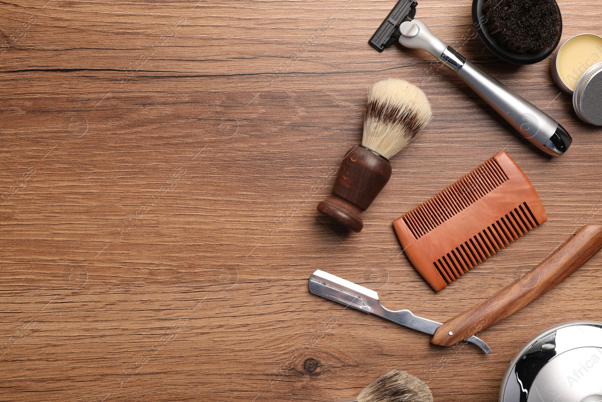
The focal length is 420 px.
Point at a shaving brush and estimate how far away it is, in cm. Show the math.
Location: (376, 149)
Edge pixels: (338, 222), (411, 84)
Apparent span = sqrt((411 - 338)**2 + (222 - 84)**2) = 156 px
Physical span ~ 9.6 cm
Distance = focal length * physical span / apparent span = 420 * 9.6 / 156 = 25.8 cm
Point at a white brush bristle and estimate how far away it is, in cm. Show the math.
Location: (394, 116)
Edge pixels: (376, 152), (410, 84)
Apparent span = sqrt((410 - 376)**2 + (152 - 84)**2) = 76 px
Physical span ~ 4.8 cm
Distance = focal length * physical span / apparent span = 420 * 4.8 / 76 = 26.5 cm
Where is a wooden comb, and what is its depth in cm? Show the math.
Location: (470, 221)
Edge pixels: (410, 260), (529, 181)
Apparent span = sqrt((529 - 410)**2 + (260 - 181)**2) = 143 px
Physical span ~ 9.4 cm
Distance = focal length * physical span / apparent span = 420 * 9.4 / 143 = 27.6 cm
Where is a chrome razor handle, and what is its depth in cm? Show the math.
Location: (492, 91)
Edge pixels: (403, 23), (567, 148)
Apparent span = sqrt((567 - 403)**2 + (148 - 23)**2) = 206 px
Physical span ~ 13.5 cm
Distance = focal length * physical span / apparent span = 420 * 13.5 / 206 = 27.5 cm
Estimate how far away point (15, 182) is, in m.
0.277
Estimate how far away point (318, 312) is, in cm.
27.9
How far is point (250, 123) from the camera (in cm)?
28.1
